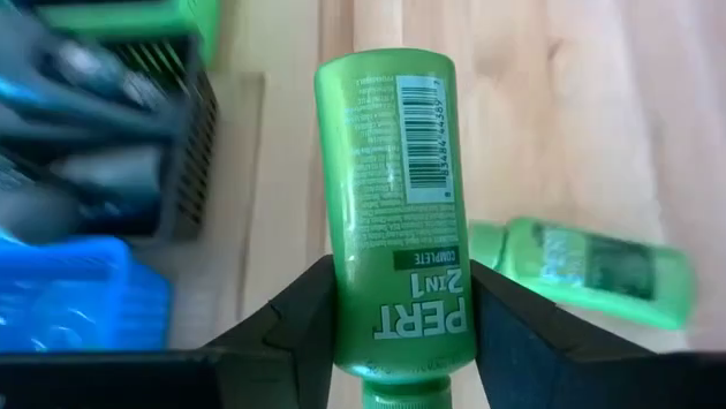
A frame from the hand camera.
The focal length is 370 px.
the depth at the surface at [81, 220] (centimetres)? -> Around 16.0 cm.
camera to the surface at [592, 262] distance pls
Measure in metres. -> Around 0.164 m.
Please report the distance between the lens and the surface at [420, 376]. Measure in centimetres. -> Around 8.0 cm.
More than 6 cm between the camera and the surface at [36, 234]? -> Yes.
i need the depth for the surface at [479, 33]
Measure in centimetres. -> Around 23.4 cm.
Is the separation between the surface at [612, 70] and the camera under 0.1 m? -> No.
